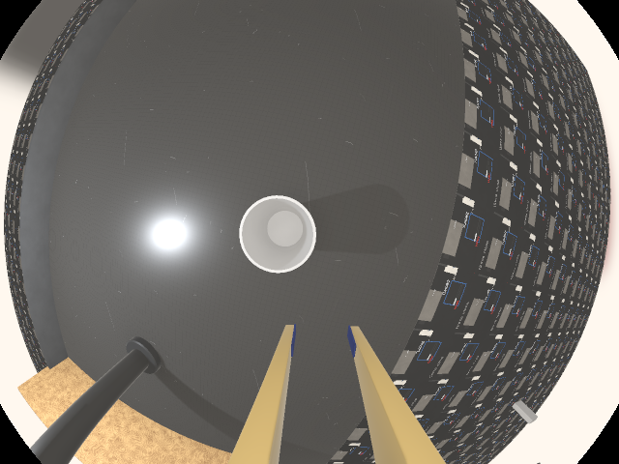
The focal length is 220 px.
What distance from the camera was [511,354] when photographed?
105.0 cm

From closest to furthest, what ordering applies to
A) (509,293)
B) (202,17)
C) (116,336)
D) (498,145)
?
(202,17), (116,336), (498,145), (509,293)

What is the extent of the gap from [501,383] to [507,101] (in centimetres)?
228.2

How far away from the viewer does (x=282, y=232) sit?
311 mm

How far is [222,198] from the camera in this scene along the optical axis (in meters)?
0.309

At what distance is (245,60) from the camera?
0.288m

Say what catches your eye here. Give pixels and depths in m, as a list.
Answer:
- cup (278, 234): 0.311 m

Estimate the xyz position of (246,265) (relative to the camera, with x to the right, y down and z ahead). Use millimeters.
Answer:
(-95, 50, 319)

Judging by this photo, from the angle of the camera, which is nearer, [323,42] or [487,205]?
[323,42]

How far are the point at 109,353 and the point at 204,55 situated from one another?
0.719 meters

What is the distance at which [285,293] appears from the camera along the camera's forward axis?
32.3 centimetres

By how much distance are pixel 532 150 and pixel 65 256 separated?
2.385 metres

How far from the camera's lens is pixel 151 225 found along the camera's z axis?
1.021 ft

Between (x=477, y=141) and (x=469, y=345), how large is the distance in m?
1.242

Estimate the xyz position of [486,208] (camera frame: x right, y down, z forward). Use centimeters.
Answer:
(97.5, -13.1, 94.0)

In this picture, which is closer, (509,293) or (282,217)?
(282,217)

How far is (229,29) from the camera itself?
0.278 m

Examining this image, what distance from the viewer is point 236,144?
11.90 inches
